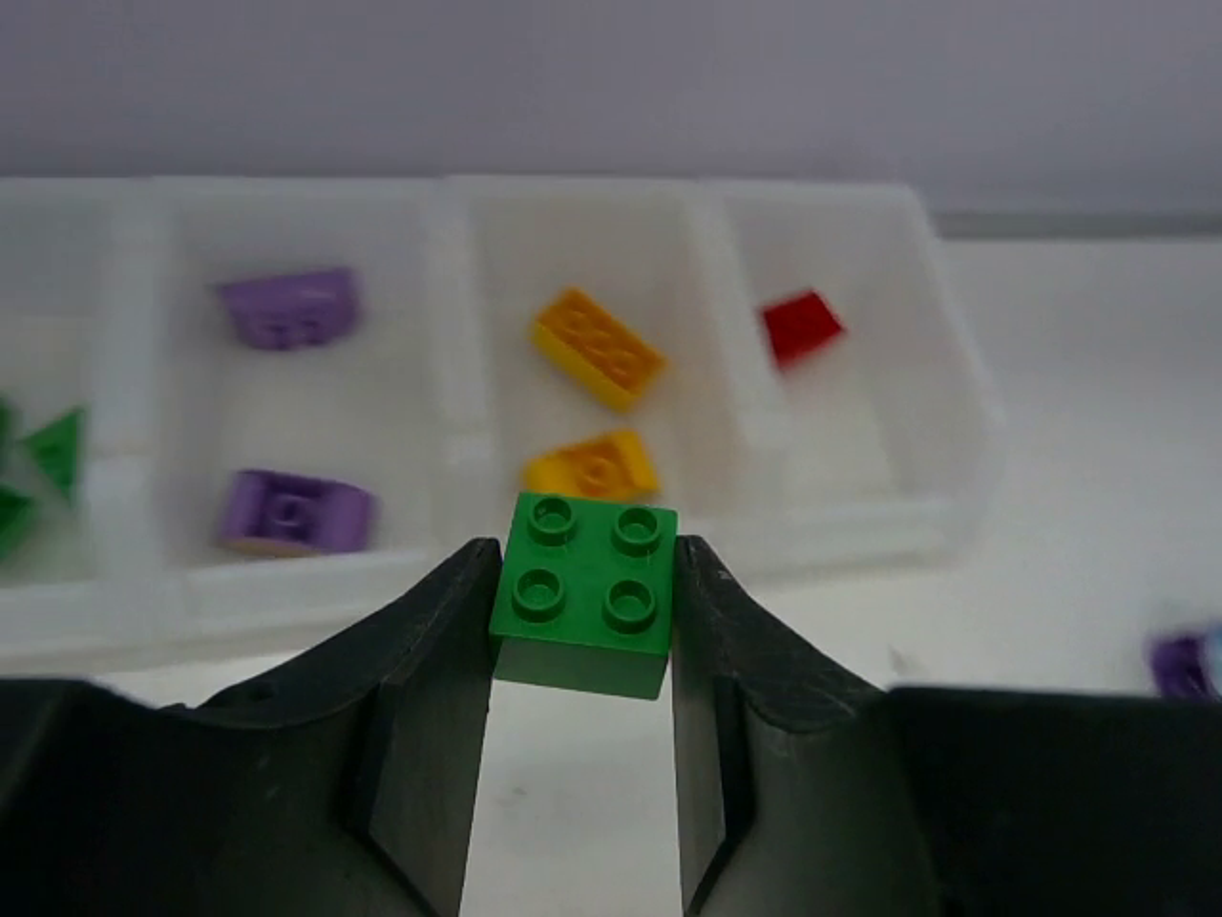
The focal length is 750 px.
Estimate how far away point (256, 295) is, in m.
0.34
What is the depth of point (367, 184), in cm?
32.6
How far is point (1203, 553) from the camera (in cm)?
41.7
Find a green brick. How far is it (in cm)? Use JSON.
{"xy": [585, 614], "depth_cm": 12.7}
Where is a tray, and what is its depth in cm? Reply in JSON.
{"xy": [957, 444], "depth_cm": 35.1}
